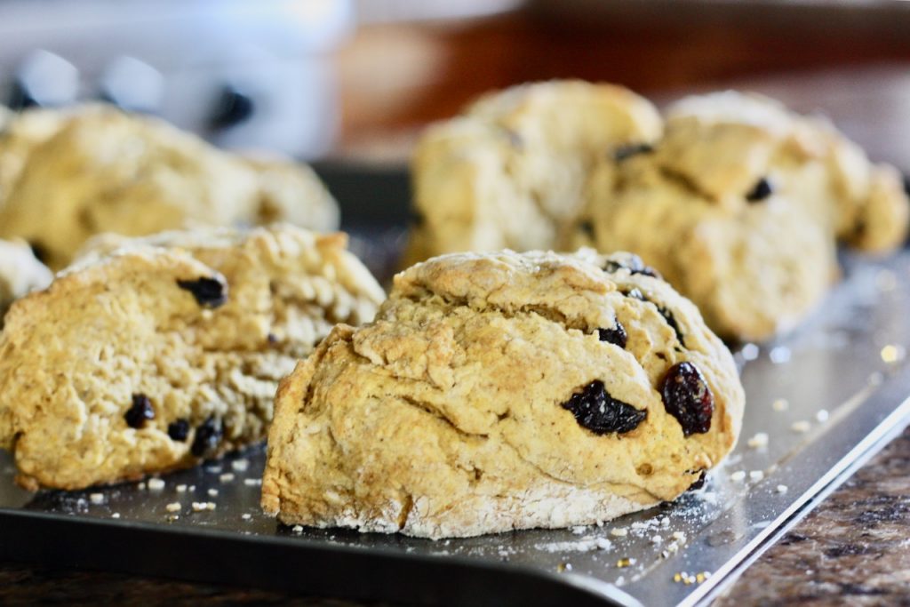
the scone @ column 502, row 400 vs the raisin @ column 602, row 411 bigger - The scone
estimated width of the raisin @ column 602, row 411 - 1.0 centimetres
